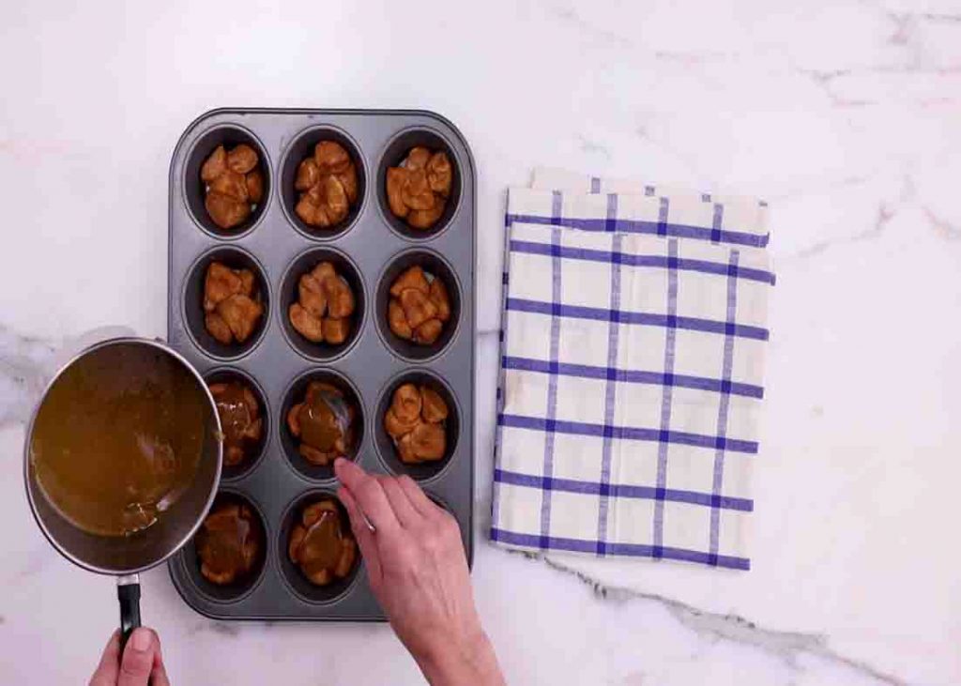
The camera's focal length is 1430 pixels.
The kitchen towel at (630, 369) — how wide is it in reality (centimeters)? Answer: 18.3 cm.
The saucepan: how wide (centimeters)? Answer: 11.4 cm.
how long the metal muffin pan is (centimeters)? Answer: 34.0 cm.
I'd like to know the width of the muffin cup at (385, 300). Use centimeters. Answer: 7.7 cm.
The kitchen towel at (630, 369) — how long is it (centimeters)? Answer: 26.2 cm.
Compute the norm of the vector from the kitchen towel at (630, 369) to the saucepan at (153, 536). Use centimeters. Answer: 34.5 cm.
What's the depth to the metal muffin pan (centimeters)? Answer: 96.4 cm.
